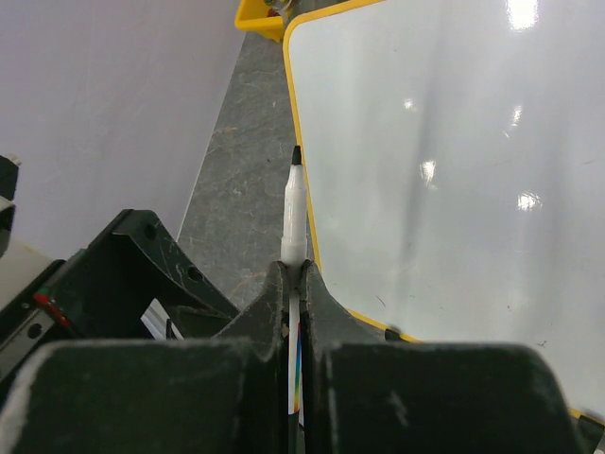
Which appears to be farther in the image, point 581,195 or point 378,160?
point 378,160

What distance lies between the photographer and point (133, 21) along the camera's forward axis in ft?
2.00

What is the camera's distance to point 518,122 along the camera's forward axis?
0.21m

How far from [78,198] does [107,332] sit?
1.801 feet

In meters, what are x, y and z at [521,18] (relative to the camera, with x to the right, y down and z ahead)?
(0.113, -0.107, 0.187)

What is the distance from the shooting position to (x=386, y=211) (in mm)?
303

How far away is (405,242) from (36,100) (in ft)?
1.92

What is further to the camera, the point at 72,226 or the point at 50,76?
the point at 72,226

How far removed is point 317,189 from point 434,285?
0.443 ft

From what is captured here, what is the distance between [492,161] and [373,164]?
0.09 m

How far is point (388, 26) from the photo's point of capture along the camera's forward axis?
238 mm

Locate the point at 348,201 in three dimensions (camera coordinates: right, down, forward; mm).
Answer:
(42, -23, 328)

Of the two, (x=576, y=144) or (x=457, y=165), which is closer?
(x=576, y=144)

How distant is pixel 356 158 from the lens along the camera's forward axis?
0.993ft

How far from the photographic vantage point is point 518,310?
251 millimetres

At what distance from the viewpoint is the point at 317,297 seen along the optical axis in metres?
0.11

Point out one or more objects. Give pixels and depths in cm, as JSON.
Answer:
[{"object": "whiteboard", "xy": [444, 189], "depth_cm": 25.7}, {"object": "white marker", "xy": [294, 213], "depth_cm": 14.2}]

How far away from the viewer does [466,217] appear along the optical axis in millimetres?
254
